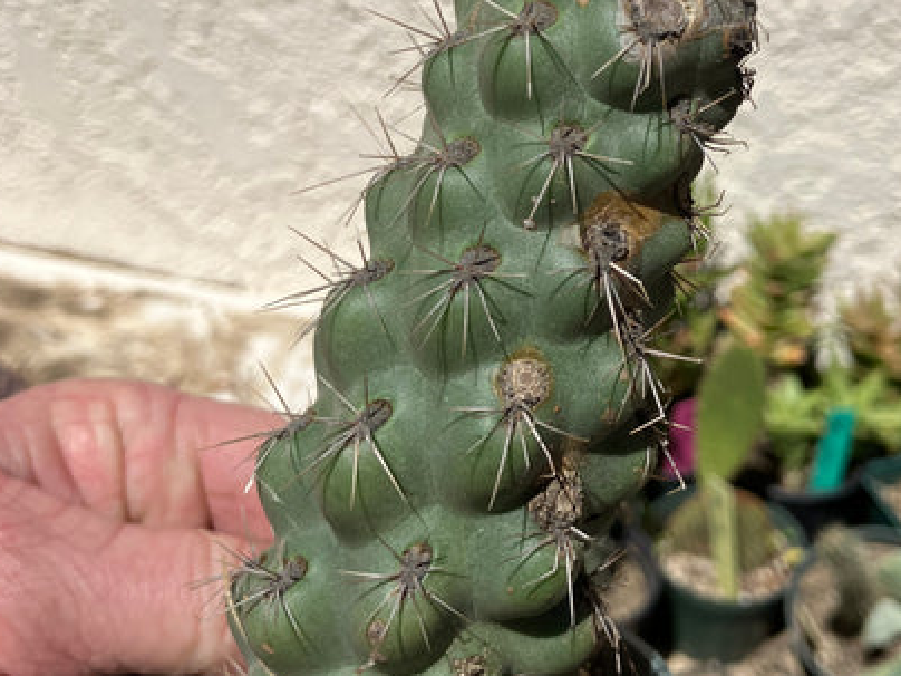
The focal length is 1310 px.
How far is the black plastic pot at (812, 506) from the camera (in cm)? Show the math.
Edges: (770, 502), (864, 485)
Real span ≈ 4.3 cm
Span in the image = √((864 - 770)² + (502 - 485)²) = 96 px
Distance from the camera = focal length × real span / span in the image = 1310 × 4.3 / 96 = 58.7 cm
